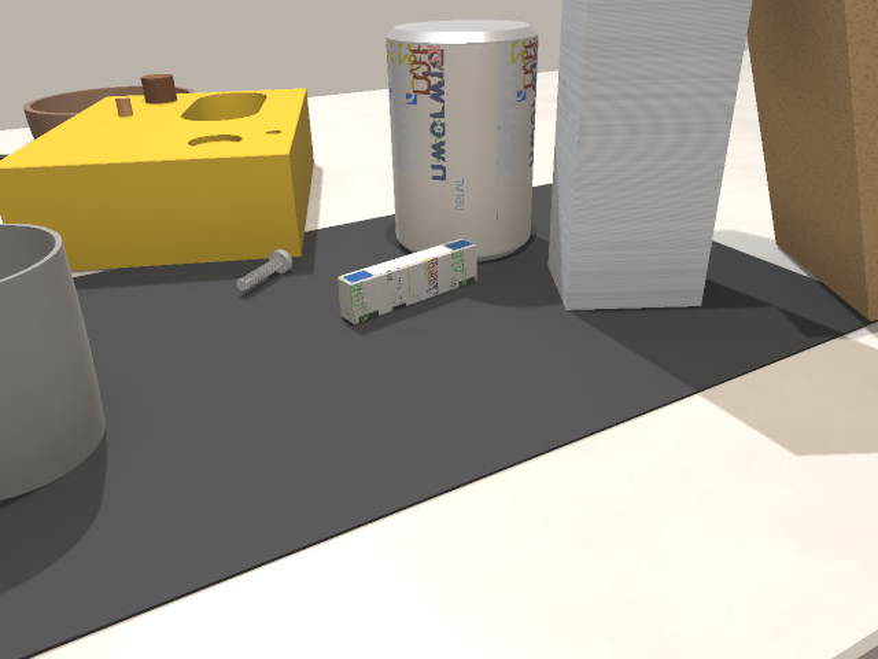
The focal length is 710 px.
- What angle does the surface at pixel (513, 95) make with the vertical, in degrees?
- 0°
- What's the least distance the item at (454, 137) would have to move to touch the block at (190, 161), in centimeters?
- 5.2 centimetres
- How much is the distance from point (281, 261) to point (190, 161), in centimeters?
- 6.6 centimetres
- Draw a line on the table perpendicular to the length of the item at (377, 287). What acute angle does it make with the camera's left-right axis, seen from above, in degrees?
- 52°
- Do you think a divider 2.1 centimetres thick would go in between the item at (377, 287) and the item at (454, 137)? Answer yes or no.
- no
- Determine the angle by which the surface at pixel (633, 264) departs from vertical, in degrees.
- 0°
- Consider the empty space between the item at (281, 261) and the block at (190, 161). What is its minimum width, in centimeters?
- 1.5 centimetres
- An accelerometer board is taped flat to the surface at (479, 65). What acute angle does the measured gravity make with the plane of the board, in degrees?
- 0°
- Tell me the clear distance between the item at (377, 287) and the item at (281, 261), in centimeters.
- 5.2 centimetres
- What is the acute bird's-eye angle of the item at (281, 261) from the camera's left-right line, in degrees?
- 66°
